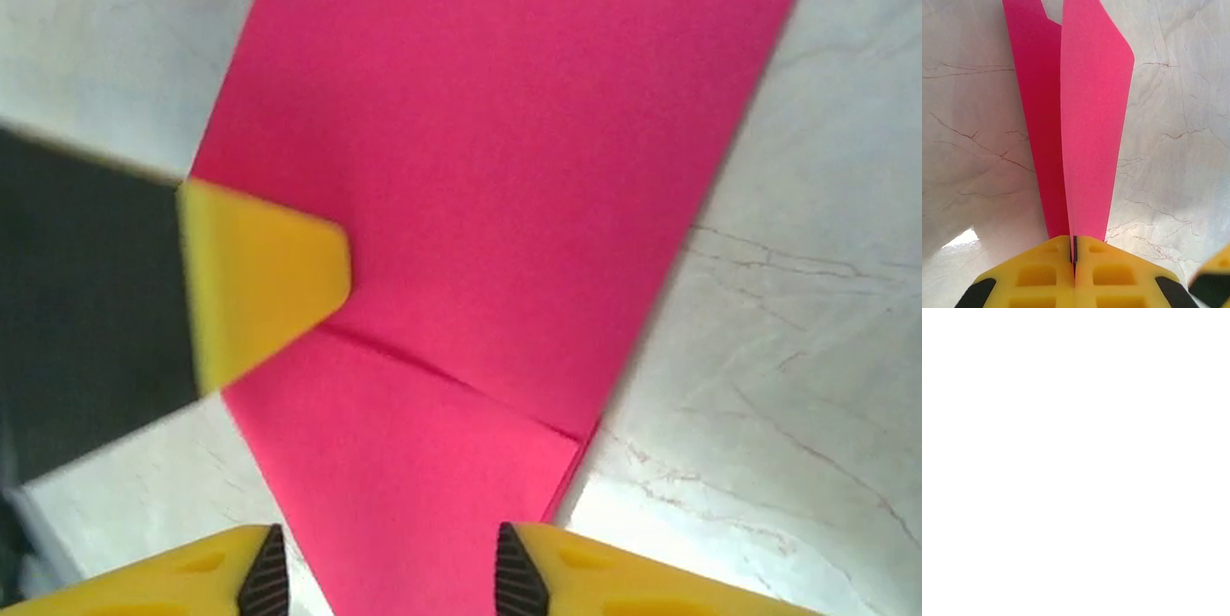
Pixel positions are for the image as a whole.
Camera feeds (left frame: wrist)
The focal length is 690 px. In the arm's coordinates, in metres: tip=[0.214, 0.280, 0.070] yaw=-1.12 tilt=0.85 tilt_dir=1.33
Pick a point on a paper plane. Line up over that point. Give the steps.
Paper plane: pixel (528, 141)
Going straight down, the gripper lands at: (594, 480)
Offset right in the picture ≈ -0.009 m
Offset up in the picture ≈ 0.070 m
Picture right, in the arm's axes = (cos(yaw), sin(yaw)) = (cos(-1.12), sin(-1.12)) = (0.436, -0.900)
Picture up, in the arm's axes = (-sin(yaw), cos(yaw)) = (0.900, 0.436)
Move = offset right × picture right + offset up × picture up = -0.009 × (0.436, -0.900) + 0.070 × (0.900, 0.436) = (0.059, 0.039) m
New position = tip + move = (0.214, 0.280) + (0.059, 0.039) = (0.273, 0.319) m
Distance to move = √(0.059² + 0.039²) = 0.071 m
Lined up before moving (within 0.02 m)? 0.071 ≥ 0.02, so no
